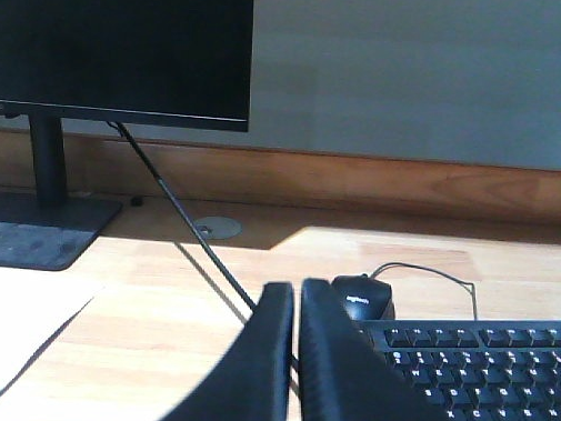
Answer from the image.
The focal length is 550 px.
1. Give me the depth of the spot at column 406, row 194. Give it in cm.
76.8
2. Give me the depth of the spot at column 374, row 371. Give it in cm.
8.4
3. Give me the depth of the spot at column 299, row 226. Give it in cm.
72.9
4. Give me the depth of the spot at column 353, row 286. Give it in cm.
53.3
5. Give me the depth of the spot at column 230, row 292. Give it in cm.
57.5
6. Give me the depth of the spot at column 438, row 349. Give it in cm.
45.1
